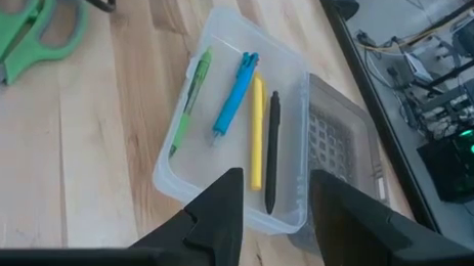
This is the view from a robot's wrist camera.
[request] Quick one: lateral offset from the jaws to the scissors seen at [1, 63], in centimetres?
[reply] Maybe 17.6 centimetres left.
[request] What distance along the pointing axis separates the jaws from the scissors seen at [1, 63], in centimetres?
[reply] 12.6 centimetres forward.
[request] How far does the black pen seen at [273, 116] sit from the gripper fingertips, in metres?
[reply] Roughly 0.254 metres.
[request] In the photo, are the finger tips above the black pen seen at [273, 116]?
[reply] No.
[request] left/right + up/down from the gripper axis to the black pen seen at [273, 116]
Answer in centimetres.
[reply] The gripper should go 1.8 centimetres right and 6.3 centimetres down.
